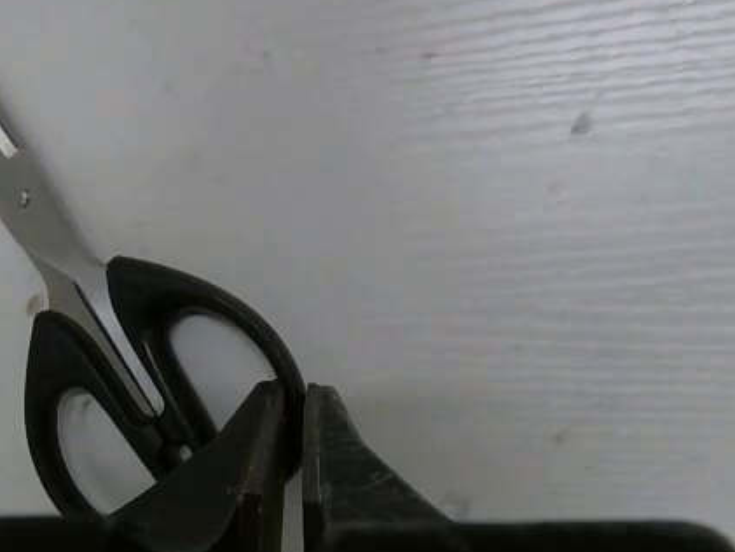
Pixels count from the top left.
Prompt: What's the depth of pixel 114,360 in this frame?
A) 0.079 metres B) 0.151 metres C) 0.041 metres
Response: B

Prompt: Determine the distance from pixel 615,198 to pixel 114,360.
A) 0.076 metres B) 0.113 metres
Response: B

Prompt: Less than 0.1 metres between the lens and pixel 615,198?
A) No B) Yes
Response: A

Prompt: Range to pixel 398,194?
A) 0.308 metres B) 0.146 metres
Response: B

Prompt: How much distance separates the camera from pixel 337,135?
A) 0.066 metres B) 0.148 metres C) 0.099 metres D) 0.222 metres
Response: B

